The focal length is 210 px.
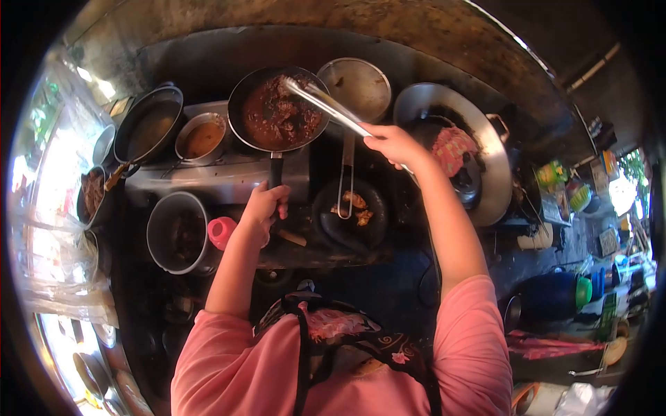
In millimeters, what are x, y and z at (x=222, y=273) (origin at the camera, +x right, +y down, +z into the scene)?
(-199, 105, 316)

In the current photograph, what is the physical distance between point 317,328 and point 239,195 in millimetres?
441

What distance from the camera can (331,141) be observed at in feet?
2.08

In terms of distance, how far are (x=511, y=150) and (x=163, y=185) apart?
1.62 meters

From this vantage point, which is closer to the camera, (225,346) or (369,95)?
(225,346)

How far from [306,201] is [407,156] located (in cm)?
40.3

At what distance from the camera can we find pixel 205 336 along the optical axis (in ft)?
0.73

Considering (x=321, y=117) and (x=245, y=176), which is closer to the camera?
(x=321, y=117)

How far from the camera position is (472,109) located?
0.72 m

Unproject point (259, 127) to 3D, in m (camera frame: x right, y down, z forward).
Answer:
(-0.194, -0.205, 0.461)

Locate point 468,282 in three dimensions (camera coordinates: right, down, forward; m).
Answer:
(0.199, 0.108, 0.274)

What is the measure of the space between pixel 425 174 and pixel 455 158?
1.229 feet

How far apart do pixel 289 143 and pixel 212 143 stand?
0.25 m

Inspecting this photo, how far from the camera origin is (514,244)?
162.2 centimetres

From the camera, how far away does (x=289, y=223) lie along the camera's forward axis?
0.66 metres

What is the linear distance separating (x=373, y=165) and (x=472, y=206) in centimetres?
42.1

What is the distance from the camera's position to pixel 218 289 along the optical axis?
12.15 inches

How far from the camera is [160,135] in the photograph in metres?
0.48

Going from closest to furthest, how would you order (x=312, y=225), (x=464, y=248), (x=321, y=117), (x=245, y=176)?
(x=464, y=248), (x=321, y=117), (x=245, y=176), (x=312, y=225)

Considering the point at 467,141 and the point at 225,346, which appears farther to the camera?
the point at 467,141

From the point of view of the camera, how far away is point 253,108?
0.45 meters

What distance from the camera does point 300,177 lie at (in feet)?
2.00

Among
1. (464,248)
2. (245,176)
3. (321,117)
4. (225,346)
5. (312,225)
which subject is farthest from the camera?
(312,225)
